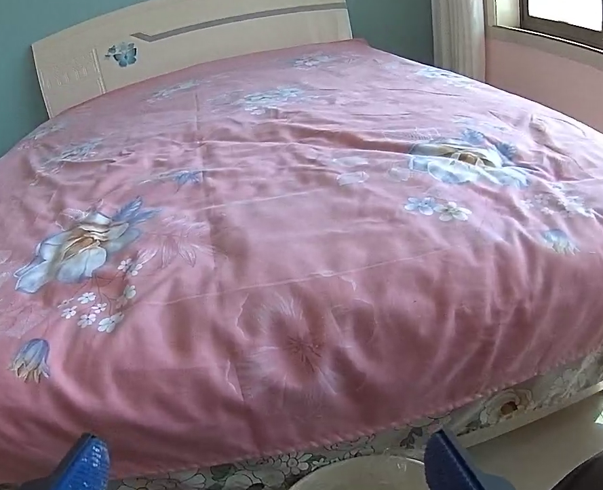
**Question:** Find the pink floral cover. Give the pixel, then the depth in metres.
**Answer:** (266, 254), 0.450 metres

